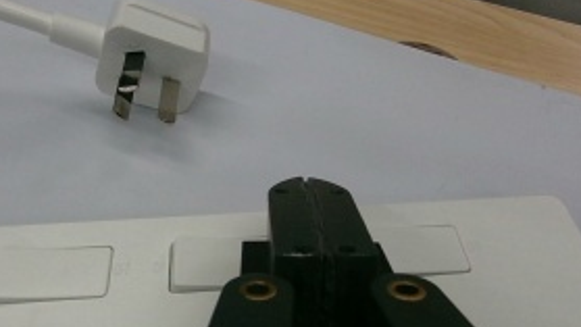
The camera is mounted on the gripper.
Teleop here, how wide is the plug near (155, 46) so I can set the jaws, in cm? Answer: 3.5
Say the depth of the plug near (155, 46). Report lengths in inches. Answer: 6.0
